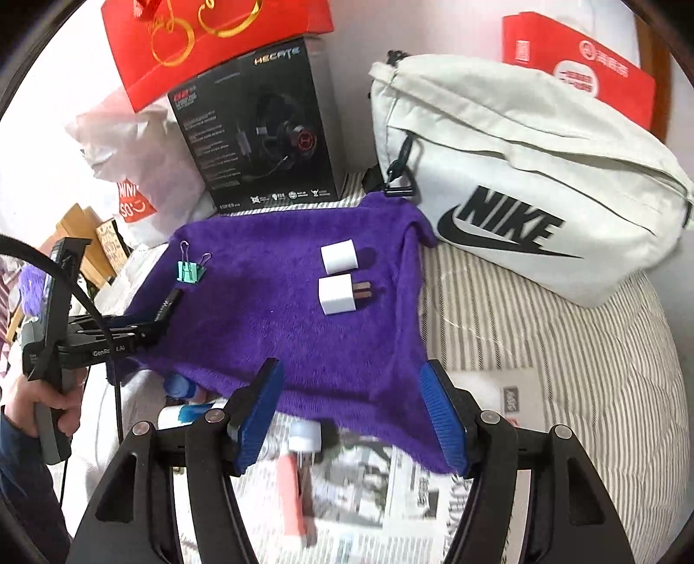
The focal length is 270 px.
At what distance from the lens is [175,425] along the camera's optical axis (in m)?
0.161

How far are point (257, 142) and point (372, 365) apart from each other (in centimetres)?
30.4

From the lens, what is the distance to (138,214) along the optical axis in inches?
11.90

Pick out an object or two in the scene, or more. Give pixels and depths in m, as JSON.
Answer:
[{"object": "white Nike bag", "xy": [521, 186], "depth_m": 0.172}, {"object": "striped bed cover", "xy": [499, 312], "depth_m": 0.220}, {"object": "black headset box", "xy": [260, 125], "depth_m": 0.273}, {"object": "pink tube", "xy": [295, 490], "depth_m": 0.147}]

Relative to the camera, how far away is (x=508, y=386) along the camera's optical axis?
170mm

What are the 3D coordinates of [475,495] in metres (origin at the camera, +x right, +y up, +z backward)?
(0.029, -0.048, -0.045)

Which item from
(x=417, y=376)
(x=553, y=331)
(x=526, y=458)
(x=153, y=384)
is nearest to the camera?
(x=526, y=458)

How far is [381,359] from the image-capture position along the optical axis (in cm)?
20.6

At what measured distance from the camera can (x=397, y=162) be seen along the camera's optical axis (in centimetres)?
22.1

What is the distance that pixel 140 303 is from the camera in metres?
0.261

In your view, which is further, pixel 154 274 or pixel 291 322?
pixel 154 274

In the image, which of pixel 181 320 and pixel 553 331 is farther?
pixel 181 320

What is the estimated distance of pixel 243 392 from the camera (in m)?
0.085

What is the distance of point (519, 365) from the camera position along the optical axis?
18.6 centimetres

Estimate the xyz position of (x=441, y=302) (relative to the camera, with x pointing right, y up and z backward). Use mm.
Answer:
(82, -7, -238)

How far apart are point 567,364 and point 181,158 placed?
1.782 ft

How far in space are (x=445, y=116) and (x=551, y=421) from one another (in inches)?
10.86

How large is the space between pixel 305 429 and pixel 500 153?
10.46 inches
